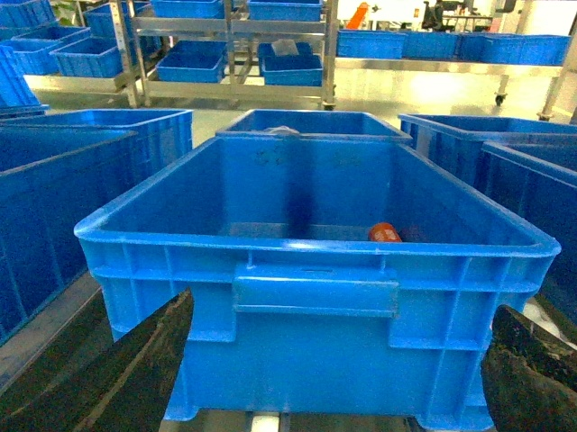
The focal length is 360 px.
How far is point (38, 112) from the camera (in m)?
1.015
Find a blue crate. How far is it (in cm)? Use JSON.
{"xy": [257, 222], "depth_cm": 65.8}
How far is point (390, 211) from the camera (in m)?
0.620
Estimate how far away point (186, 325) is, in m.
0.097
